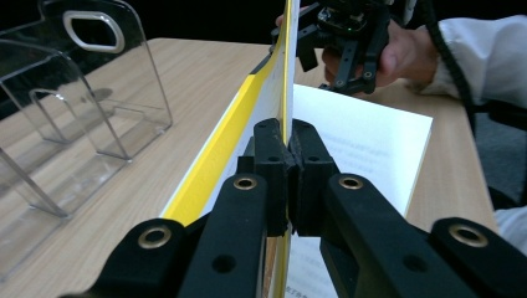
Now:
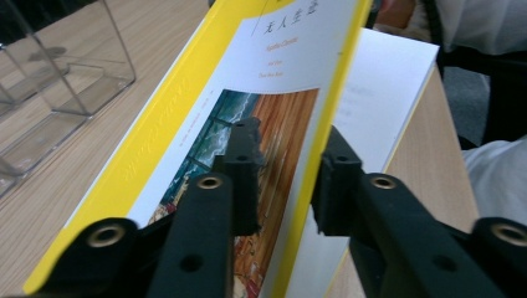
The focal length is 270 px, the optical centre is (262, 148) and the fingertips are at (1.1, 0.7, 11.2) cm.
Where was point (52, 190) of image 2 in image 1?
[91, 233]
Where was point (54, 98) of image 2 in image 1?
[98, 140]
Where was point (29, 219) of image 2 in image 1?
[69, 261]
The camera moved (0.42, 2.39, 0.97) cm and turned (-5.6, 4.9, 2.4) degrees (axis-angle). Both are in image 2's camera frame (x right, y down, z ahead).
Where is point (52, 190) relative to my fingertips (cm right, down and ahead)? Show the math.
Match in image 1: (91, 233)
Lens distortion: small
Without the rotation = (91, 233) rotated by (5.6, -4.9, -2.4) degrees = (66, 217)
Parallax in y = 217 - 190 = 27 px
Pixels from centre = 217 - 148 = 69 px
Depth = (focal length * move down - pixels from centre * move ahead) / parallax = (270 * 2.39 - 69 * 0.97) / 27 = (645.3 - 66.93) / 27 = 578.37 / 27 = 21.4 cm
Right of the camera: about -16.8 cm
Down from the camera: about 3.4 cm
From the fingertips = (right, down, depth) - fingertips = (-16.8, 3.4, 21.4) - (1.1, 0.7, 11.2) = (-17.9, 2.7, 10.2) cm
If I closed now, would that point be between the fingertips? no
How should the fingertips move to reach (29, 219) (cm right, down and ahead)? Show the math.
Match in image 1: (69, 261)
Lens distortion: small
Without the rotation = (69, 261) rotated by (5.6, -4.9, -2.4) degrees = (45, 246)
Parallax in y = 246 - 219 = 27 px
Pixels from centre = 246 - 148 = 98 px
Depth = (focal length * move down - pixels from centre * move ahead) / parallax = (270 * 2.39 - 98 * 0.97) / 27 = (645.3 - 95.06) / 27 = 550.24 / 27 = 20.4 cm
Right of the camera: about -17.8 cm
Down from the camera: about 5.4 cm
From the fingertips = (right, down, depth) - fingertips = (-17.8, 5.4, 20.4) - (1.1, 0.7, 11.2) = (-18.9, 4.7, 9.2) cm
If I closed now, would that point be between the fingertips? no
